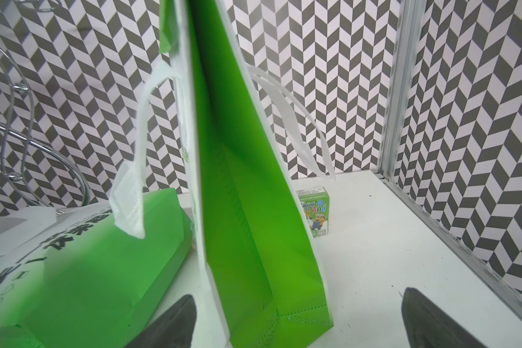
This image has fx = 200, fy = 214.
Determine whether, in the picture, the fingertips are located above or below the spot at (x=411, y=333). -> Above.
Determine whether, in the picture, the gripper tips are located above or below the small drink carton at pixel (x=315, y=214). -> Below.
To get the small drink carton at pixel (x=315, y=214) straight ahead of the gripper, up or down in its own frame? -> Down.
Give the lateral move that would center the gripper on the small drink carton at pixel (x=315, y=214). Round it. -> Right by 5 cm.
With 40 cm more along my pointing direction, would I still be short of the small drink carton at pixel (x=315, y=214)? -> No.
